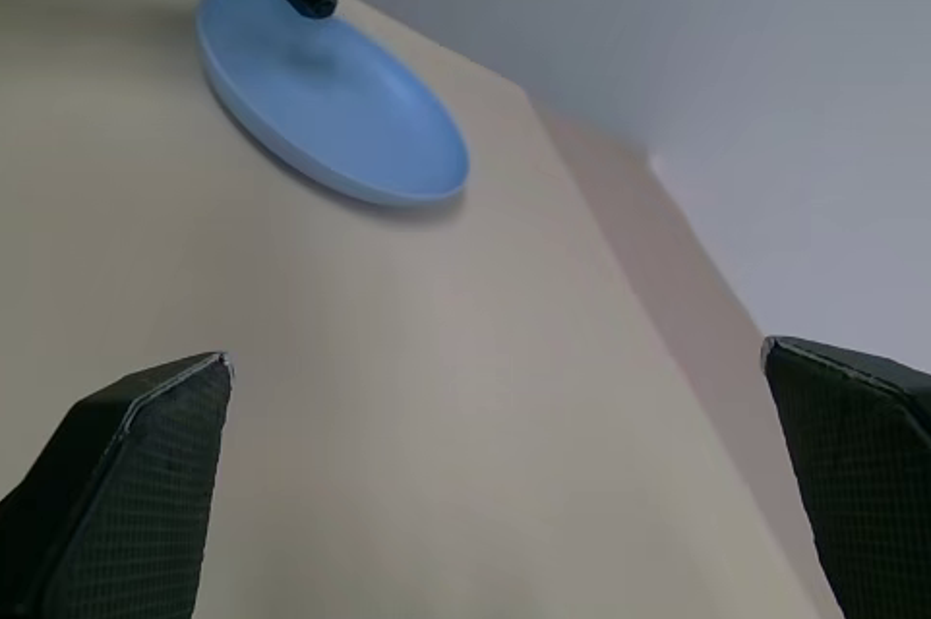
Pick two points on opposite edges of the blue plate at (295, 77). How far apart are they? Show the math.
Real size ~ 18.4 cm
Opposite edges: (200, 9), (457, 193)
Size in pixels = sqrt((457 - 200)**2 + (193 - 9)**2) = 316 px
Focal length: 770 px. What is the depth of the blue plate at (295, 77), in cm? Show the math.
Depth = focal length * real size / size in pixels = 770 * 18.4 / 316 = 44.8 cm
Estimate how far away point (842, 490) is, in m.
0.083
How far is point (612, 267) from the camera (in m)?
0.607
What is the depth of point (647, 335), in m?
0.560
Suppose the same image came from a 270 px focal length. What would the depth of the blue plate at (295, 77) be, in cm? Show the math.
Depth = focal length * real size / size in pixels = 270 * 18.4 / 316 = 15.7 cm
